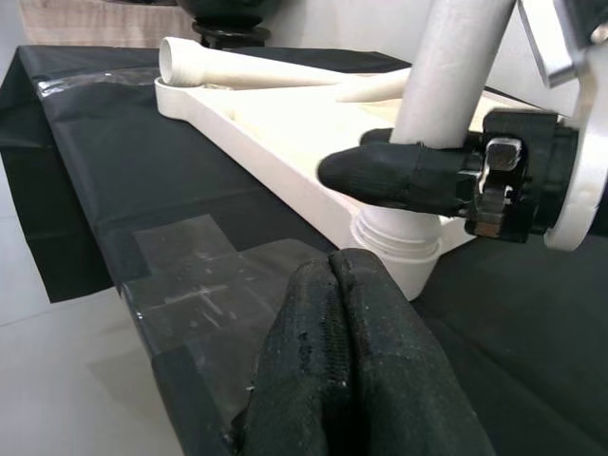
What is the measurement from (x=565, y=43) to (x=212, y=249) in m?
0.210

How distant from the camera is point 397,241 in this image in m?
0.199

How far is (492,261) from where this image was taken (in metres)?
0.293

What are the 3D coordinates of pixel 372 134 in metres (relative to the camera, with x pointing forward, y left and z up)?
(0.222, -0.036, 0.055)

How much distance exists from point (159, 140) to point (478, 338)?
12.84 inches

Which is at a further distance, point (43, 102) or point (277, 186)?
point (43, 102)

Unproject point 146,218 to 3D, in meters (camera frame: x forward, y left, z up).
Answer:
(0.269, 0.114, 0.008)

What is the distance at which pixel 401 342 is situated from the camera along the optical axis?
62 mm

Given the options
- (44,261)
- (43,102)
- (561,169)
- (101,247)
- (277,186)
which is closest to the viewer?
(561,169)

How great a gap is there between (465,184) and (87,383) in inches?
37.03

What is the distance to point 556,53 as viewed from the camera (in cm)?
14.3

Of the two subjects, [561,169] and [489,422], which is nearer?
[561,169]

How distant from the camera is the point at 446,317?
23.5cm

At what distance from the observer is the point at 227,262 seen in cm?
24.6

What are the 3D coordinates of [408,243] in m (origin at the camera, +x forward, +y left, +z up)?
(0.199, -0.051, -0.007)

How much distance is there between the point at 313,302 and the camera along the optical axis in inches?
2.86

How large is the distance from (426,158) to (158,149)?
0.276 meters

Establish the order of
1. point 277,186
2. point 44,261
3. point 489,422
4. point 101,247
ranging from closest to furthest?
point 489,422 → point 101,247 → point 277,186 → point 44,261

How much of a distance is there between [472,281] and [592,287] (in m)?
0.097

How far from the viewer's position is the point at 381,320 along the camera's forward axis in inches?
2.60

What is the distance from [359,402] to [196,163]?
1.051 feet

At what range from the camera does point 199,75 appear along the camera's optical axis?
42.5 centimetres

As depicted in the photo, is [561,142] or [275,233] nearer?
[561,142]
